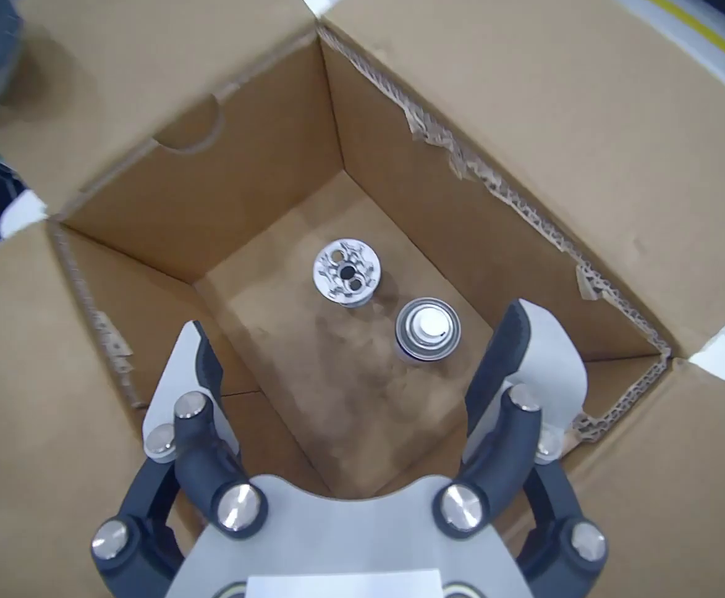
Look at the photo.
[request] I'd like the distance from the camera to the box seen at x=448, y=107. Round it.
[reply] 17cm
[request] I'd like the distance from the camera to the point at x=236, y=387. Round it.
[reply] 26cm
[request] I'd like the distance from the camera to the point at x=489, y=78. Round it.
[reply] 17cm
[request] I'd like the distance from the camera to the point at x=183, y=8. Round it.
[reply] 18cm
